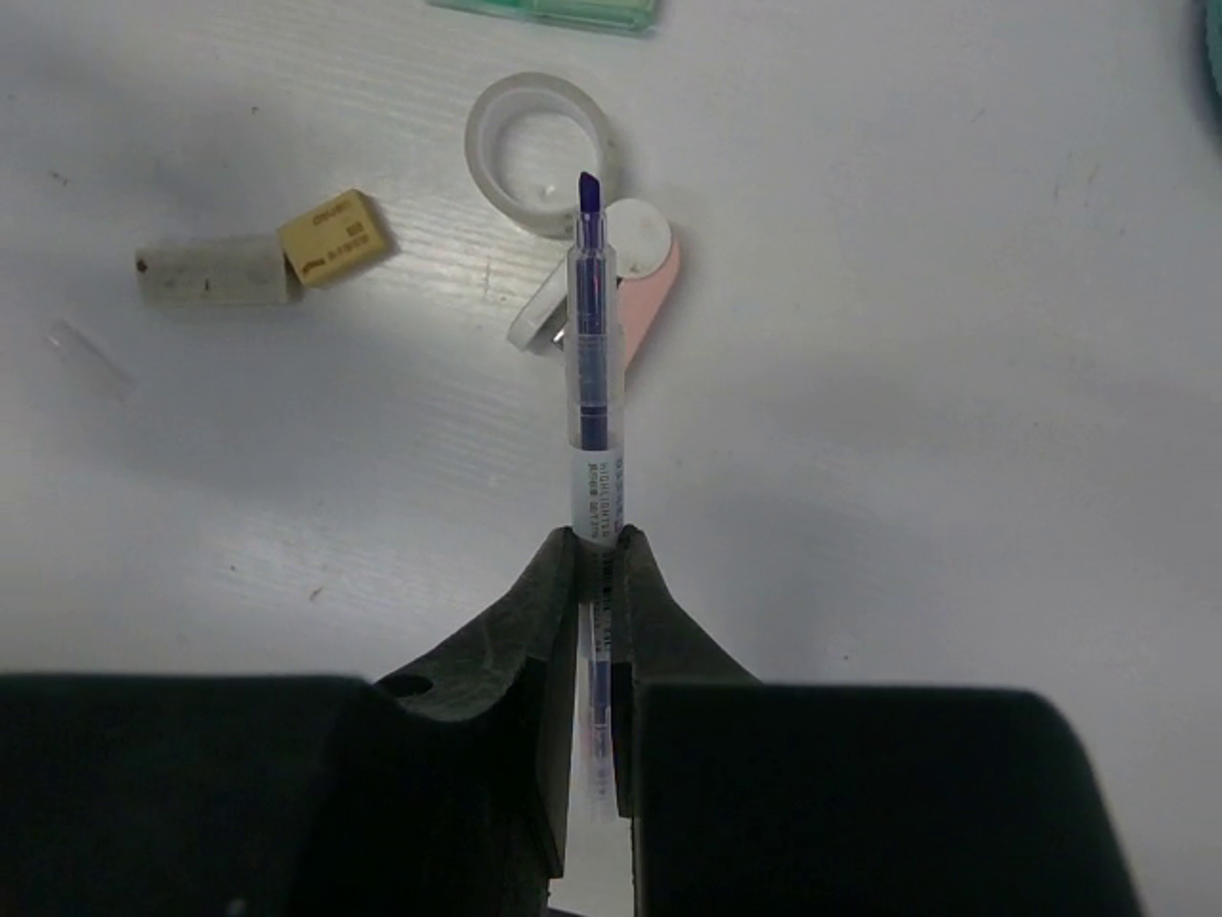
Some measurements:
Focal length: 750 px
Estimate the yellow eraser's real width, not how big it looks in the image. Give it in inches. Roughly is fine. Just the number.
=> 1
The pen is how far from the camera (inches)? Roughly is fine. Just the number.
=> 5
Looking at this photo, what's the depth of the yellow eraser (inches)? Roughly is fine. Just the number.
=> 10
